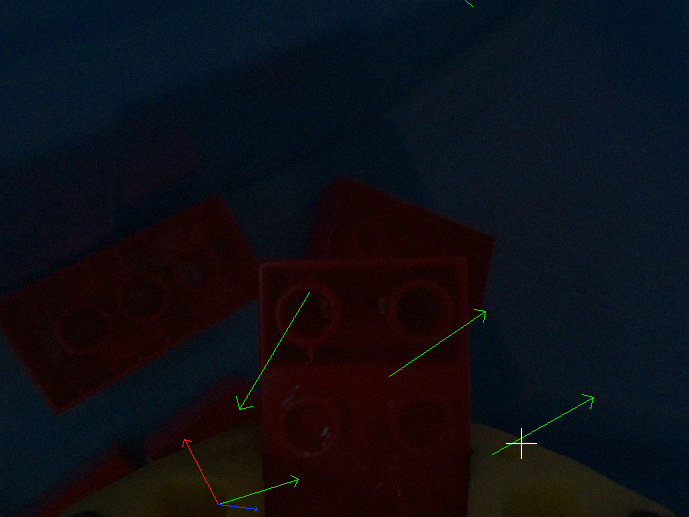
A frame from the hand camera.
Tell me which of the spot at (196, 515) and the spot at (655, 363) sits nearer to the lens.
the spot at (196, 515)
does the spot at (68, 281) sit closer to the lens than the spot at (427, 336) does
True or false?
false
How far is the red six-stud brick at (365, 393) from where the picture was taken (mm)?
77 mm
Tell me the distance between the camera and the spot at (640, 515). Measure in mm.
63 mm
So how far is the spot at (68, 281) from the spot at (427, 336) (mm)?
103 mm
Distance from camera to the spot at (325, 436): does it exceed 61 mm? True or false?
true
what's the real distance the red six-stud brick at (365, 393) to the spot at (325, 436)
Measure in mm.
9 mm
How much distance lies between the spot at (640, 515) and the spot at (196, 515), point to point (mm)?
55 mm
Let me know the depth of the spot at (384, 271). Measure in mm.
80 mm
